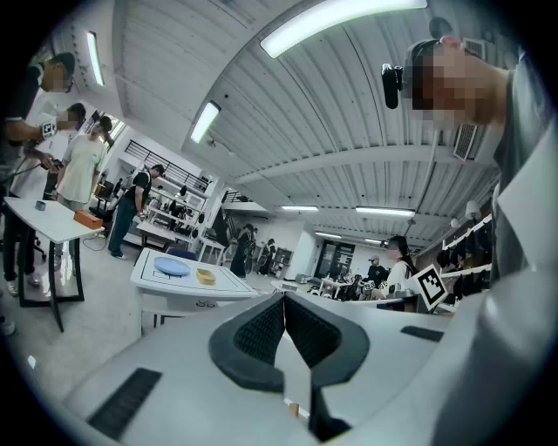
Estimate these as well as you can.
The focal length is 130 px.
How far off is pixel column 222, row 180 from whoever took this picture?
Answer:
3.7 metres
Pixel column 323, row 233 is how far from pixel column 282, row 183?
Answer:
2.8 metres
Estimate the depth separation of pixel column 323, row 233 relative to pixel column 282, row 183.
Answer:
1.7 metres
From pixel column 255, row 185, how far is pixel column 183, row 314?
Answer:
3.9 metres
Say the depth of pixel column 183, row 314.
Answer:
0.6 metres
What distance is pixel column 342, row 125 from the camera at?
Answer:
1.4 metres
